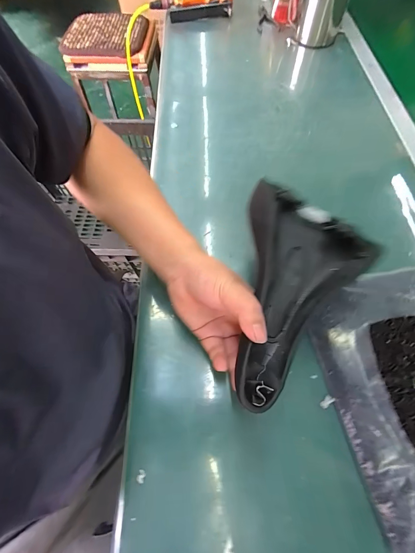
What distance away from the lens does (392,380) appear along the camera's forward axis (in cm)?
29.0

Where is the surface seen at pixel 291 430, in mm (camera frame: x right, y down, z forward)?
(100, 183, 309)

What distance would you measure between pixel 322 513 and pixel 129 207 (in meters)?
0.391

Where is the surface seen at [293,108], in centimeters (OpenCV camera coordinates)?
(19.2, -37.6, 58.2)

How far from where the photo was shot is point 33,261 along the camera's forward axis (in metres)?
0.184

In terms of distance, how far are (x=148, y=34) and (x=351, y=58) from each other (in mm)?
965

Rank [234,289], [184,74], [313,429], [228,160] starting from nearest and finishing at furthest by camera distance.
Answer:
[234,289], [313,429], [228,160], [184,74]

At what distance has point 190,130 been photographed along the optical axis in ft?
1.830

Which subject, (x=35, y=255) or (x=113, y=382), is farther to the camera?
(x=113, y=382)

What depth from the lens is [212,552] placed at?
260 millimetres

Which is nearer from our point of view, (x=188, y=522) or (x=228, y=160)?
(x=188, y=522)

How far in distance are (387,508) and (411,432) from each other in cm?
7.4

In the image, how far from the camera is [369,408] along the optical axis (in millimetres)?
284

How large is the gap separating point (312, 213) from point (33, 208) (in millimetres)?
299

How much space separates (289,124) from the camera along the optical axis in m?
0.562

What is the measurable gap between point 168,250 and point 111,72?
4.348ft

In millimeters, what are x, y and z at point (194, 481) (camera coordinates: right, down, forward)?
(-15, 225, 286)

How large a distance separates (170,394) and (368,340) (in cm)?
24.8

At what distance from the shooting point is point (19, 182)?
173 millimetres

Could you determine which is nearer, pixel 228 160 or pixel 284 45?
pixel 228 160

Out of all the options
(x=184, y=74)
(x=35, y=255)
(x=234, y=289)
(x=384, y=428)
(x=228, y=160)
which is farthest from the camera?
(x=184, y=74)

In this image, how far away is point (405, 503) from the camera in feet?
0.803

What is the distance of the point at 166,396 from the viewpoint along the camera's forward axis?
0.322 meters
